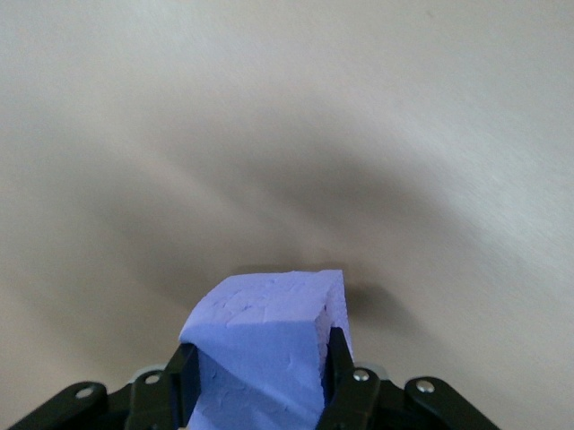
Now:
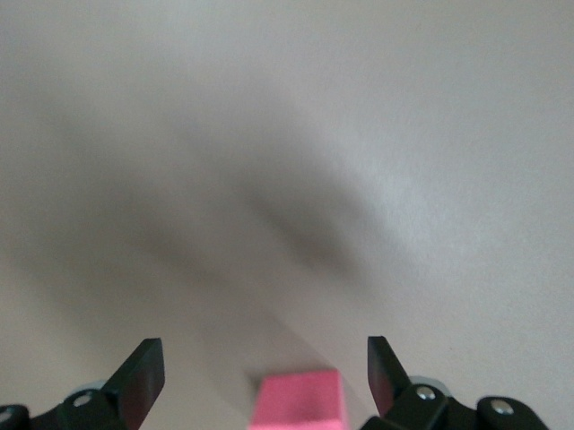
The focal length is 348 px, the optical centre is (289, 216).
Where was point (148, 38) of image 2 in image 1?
[215, 158]
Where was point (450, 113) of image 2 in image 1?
out of view
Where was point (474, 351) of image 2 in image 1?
out of view
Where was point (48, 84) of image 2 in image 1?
[119, 236]
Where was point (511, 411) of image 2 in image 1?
on the gripper
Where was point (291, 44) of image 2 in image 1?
[407, 118]
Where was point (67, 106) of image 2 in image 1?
[143, 256]
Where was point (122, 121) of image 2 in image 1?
[207, 263]
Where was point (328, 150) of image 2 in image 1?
[499, 252]
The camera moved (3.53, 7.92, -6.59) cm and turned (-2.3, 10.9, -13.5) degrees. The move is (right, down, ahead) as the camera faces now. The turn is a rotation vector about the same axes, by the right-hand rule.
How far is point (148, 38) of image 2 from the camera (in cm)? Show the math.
In image 1: (215, 158)
Lens distortion: small
Corrected for the turn = (215, 158) rotated by (2.3, -10.9, 13.5) degrees = (160, 115)
Disparity in y = 115 - 38 = 77 px
Pixels from centre = 115 - 216 = -101 px
Depth = (focal length * move down - pixels from centre * move ahead) / disparity = (348 * 7.92 - (-101) * (-6.59)) / 77 = (2756.16 - 665.59) / 77 = 2090.57 / 77 = 27.2 cm
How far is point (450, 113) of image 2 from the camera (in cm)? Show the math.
In image 1: out of view, so can't triangulate
Depth by eye ~ 24.0 cm
